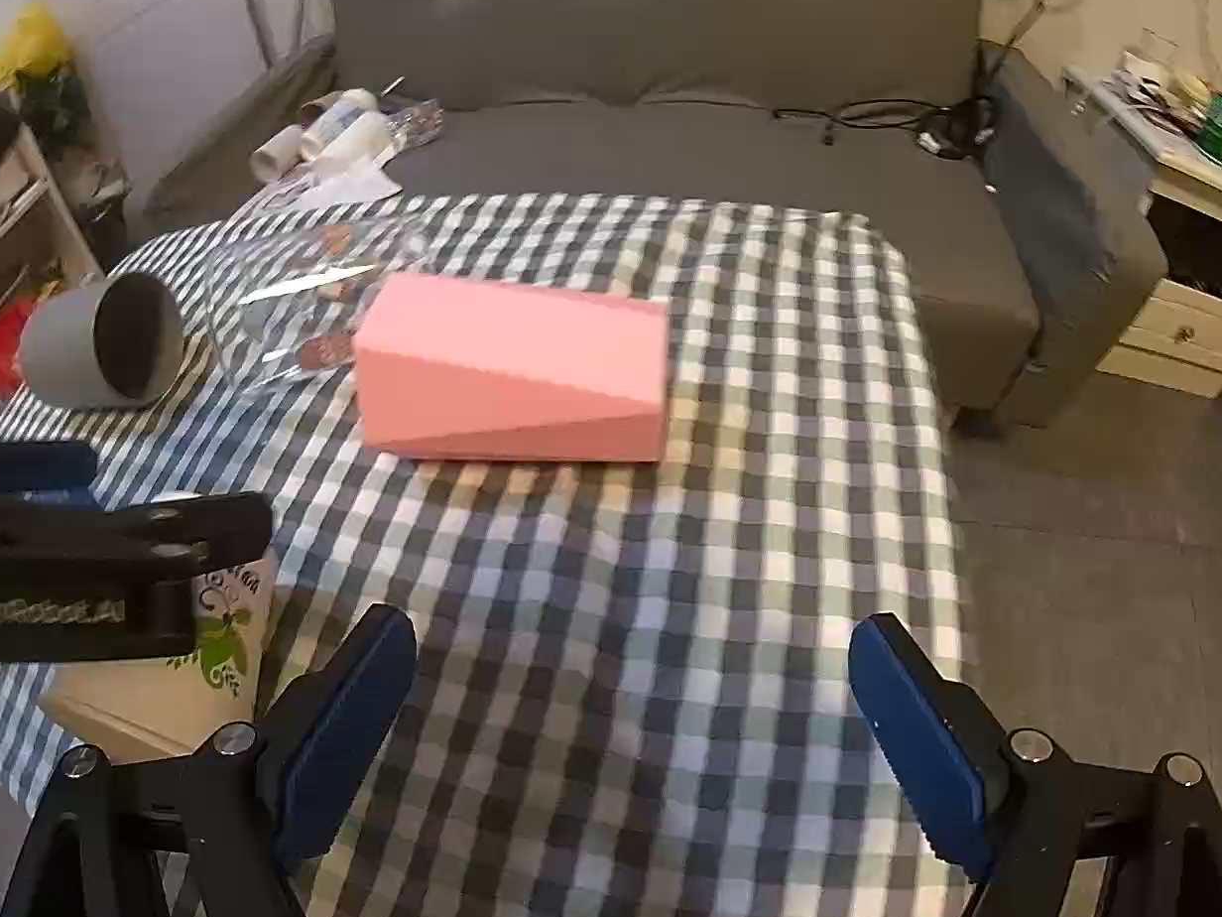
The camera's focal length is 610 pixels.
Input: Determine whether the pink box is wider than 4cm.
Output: Yep.
